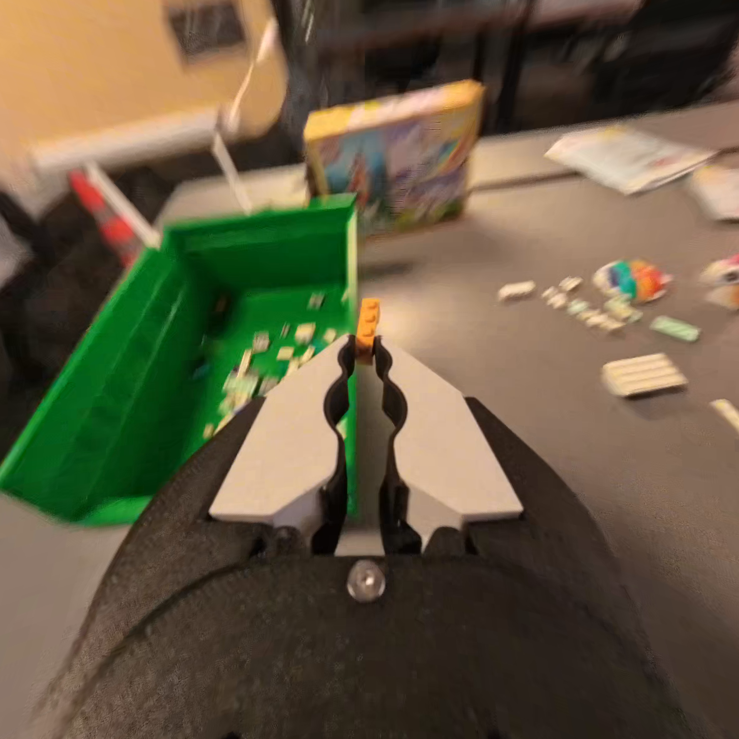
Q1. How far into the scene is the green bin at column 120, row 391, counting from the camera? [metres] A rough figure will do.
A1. The green bin at column 120, row 391 sits about 0.26 metres away.

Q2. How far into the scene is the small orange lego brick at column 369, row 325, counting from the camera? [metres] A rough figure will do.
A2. The small orange lego brick at column 369, row 325 sits about 0.14 metres away.

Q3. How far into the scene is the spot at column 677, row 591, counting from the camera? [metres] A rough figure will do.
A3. The spot at column 677, row 591 sits about 0.20 metres away.

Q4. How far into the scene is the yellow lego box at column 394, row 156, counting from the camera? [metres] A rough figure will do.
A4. The yellow lego box at column 394, row 156 sits about 0.36 metres away.

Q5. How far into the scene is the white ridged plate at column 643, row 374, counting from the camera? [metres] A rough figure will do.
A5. The white ridged plate at column 643, row 374 sits about 0.27 metres away.

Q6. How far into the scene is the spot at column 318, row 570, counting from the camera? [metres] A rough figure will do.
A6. The spot at column 318, row 570 sits about 0.05 metres away.

